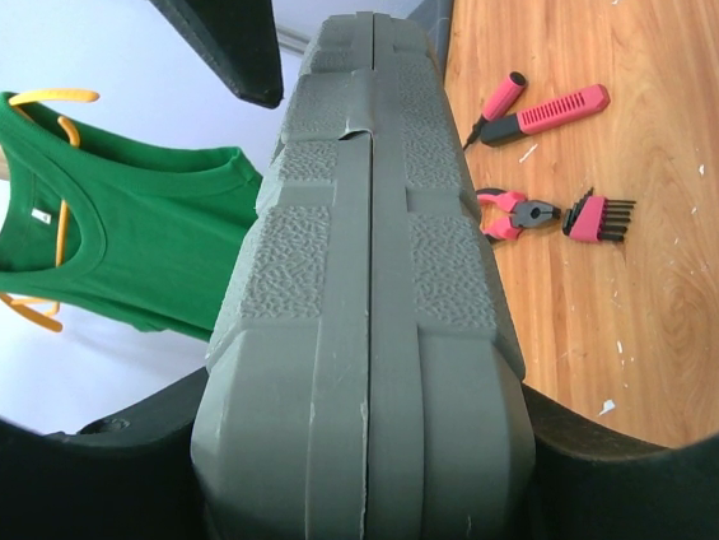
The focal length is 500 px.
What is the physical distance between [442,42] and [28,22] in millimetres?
631

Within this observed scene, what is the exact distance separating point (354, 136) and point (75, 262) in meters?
0.51

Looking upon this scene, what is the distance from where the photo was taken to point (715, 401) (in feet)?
0.89

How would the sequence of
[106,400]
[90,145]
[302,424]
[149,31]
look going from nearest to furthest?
[302,424] → [90,145] → [106,400] → [149,31]

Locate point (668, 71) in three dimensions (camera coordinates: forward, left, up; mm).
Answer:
(347, -219, 140)

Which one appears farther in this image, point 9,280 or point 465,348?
point 9,280

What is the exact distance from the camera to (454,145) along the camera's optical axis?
11.0cm

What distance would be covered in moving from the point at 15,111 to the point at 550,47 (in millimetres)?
473

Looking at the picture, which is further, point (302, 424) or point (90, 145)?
point (90, 145)

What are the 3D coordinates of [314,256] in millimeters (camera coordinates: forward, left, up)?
(82, 7, 2)

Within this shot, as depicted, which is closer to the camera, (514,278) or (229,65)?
(229,65)

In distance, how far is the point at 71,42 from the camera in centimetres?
78.2

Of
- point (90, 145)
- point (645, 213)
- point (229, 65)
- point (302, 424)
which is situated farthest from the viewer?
point (90, 145)

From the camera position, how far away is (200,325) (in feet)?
1.99

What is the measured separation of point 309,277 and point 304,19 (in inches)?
36.92

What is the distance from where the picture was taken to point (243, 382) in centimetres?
6.5

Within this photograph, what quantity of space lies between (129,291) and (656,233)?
51.7cm

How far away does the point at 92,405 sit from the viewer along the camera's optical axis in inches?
25.30

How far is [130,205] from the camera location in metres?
0.46

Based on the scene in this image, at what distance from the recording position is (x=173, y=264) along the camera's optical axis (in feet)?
1.72

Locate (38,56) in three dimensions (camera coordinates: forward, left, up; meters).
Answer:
(0.757, 0.488, 0.324)

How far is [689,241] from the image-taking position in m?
0.30

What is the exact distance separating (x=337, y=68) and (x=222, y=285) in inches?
17.39
